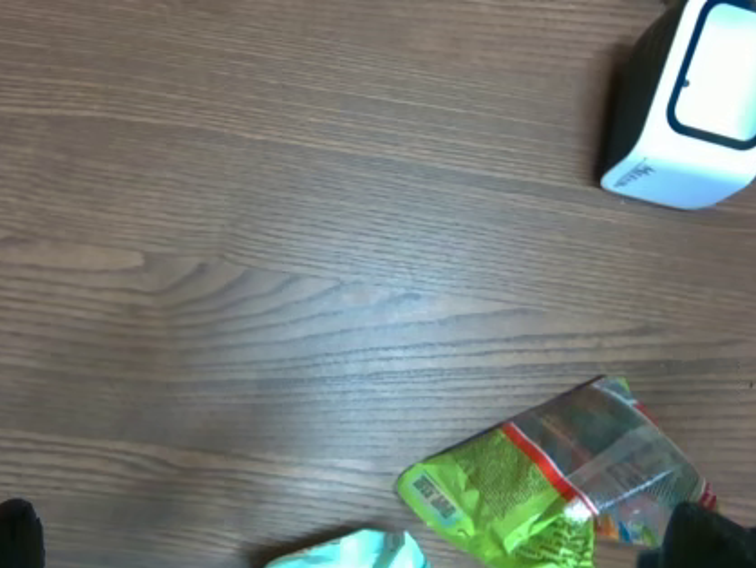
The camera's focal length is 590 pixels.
Q: Work out how far left or right the packet at <570, 476> is from the claw.
A: right 149 millimetres
Q: How far ahead along the tool axis is the packet at <570, 476> from the TCP?
A: 230 millimetres
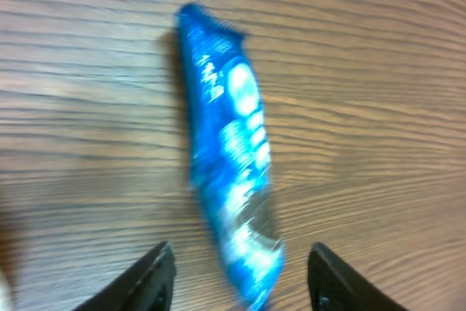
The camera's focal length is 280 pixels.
Q: Work out how far left or right the blue packet is from the claw.
A: left 6 millimetres
Q: How far ahead along the tool axis is the blue packet from the TCP?
A: 78 millimetres
